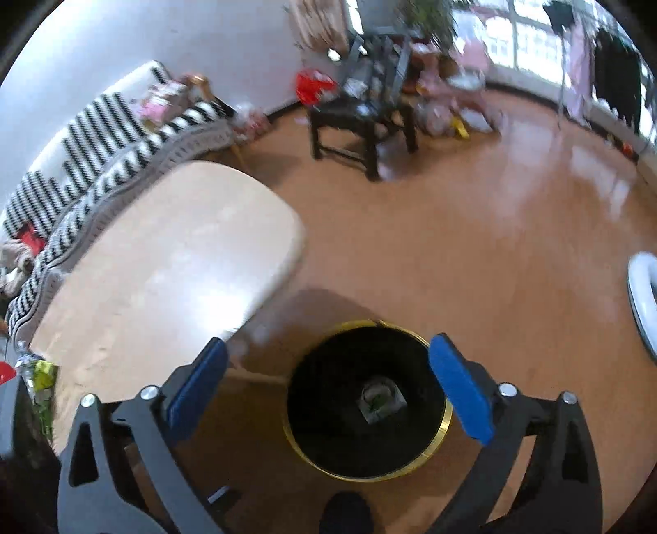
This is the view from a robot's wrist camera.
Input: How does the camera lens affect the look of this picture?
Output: The wide-angle lens makes the room look curved and distorted, especially towards the edges.
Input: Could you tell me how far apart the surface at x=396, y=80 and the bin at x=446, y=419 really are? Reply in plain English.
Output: Just about 114 centimetres.
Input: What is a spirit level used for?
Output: It is used to check whether a surface is perfectly horizontal or vertical.
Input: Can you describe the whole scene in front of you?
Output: My gripper is open above a round black container with a gold rim, which has a small item inside. A pale table with rounded corners stands to the left, beside a seat covered in black-and-white patterned fabric. Further back are a dark wooden chair, some pink items and clothes hanging near bright windows.
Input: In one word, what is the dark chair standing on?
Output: Floor
